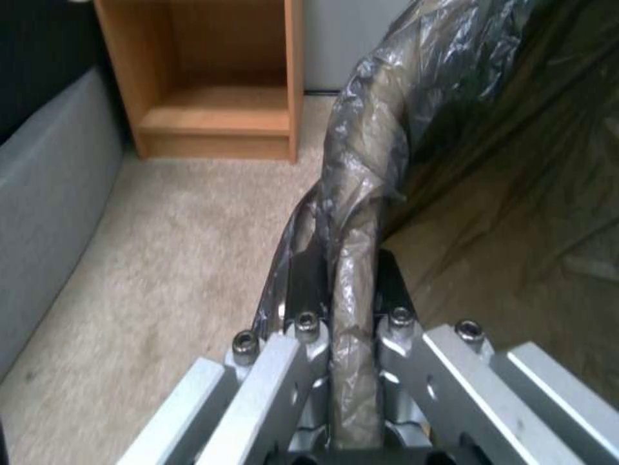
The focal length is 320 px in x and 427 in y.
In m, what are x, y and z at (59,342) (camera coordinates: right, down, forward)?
(-0.370, 0.116, 0.465)

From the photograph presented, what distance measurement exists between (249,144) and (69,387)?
0.492 meters

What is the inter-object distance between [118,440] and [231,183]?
1.397ft

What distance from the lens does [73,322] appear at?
485 mm

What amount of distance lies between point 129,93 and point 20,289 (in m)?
0.391

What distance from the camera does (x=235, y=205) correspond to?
0.662 meters

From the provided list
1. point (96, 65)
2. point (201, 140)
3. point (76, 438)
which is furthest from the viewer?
point (201, 140)

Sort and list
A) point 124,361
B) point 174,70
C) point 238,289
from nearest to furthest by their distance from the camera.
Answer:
point 124,361 < point 238,289 < point 174,70

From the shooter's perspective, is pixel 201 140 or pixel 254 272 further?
pixel 201 140

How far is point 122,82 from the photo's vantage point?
0.682m

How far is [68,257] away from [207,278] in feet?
0.778

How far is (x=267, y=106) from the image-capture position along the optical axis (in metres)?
0.796

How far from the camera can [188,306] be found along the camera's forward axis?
511 mm

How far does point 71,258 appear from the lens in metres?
0.543

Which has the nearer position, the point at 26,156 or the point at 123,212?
the point at 26,156

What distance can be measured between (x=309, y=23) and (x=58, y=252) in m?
0.726

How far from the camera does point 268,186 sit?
0.701 meters

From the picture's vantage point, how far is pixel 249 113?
30.48 inches

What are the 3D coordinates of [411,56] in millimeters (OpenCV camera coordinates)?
(37, -49, 117)

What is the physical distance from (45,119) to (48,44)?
0.100 m

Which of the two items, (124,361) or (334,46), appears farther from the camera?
(334,46)

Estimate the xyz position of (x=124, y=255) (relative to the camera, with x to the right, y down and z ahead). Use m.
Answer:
(-0.334, 0.025, 0.569)

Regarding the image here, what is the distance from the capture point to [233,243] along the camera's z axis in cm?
59.6
